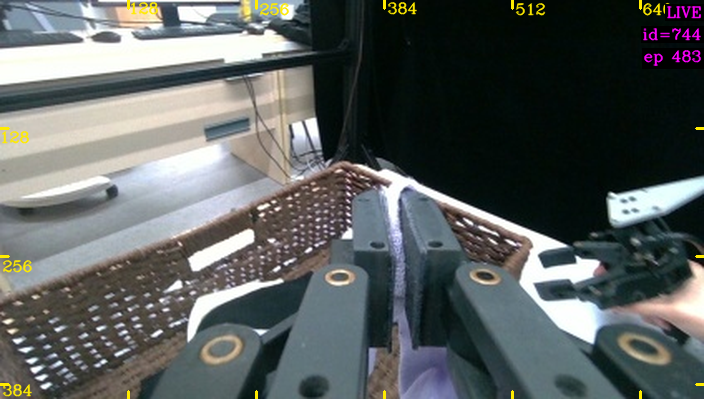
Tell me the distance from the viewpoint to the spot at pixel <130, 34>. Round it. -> 147 centimeters.
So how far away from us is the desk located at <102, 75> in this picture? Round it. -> 106 centimeters.
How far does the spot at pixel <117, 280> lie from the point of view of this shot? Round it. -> 33 centimeters.
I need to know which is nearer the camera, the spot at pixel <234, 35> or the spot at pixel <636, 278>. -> The spot at pixel <636, 278>.
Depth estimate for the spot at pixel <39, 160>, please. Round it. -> 120 centimeters.
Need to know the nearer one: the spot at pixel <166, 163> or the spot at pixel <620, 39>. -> The spot at pixel <620, 39>.
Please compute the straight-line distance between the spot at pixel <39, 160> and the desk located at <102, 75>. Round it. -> 42 centimeters.
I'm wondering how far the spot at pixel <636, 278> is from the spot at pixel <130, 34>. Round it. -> 180 centimeters.
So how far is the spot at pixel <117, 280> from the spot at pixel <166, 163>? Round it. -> 200 centimeters.
